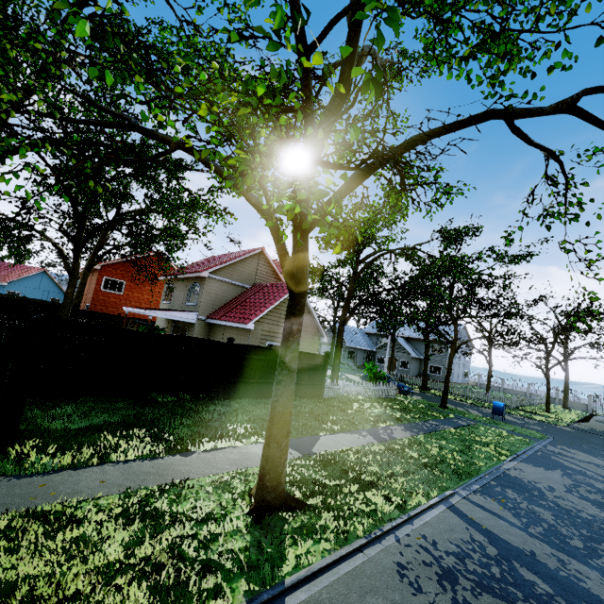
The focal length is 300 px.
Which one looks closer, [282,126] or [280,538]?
[280,538]

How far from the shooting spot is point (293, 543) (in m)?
4.80

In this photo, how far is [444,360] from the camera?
43781mm

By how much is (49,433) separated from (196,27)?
727 inches

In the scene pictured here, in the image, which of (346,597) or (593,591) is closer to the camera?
(346,597)

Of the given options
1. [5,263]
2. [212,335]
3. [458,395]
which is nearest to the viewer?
[212,335]

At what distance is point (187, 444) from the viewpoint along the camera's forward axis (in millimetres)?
7309

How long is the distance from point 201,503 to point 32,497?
8.27ft

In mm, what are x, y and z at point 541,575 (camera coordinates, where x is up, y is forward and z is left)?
(-4587, 5070, -4017)

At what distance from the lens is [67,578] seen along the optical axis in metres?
3.34

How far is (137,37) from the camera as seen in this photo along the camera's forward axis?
19.0 m

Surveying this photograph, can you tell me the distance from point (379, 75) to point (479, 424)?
20.5 meters

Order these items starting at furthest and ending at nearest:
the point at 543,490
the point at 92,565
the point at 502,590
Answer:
the point at 543,490
the point at 502,590
the point at 92,565

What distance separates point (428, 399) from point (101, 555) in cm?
2629

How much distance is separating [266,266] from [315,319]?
6559 millimetres

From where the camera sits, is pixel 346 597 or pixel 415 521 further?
pixel 415 521

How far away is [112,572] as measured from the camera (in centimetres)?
366

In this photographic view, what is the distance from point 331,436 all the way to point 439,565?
561cm

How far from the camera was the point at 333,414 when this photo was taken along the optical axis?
13.1m

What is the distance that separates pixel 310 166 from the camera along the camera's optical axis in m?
5.39

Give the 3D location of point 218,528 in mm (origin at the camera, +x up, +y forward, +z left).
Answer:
(-3576, 4758, 1316)

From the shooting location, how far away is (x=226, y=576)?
3.95 meters

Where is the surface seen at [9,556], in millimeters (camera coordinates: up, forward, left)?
(-2941, 3492, 3378)
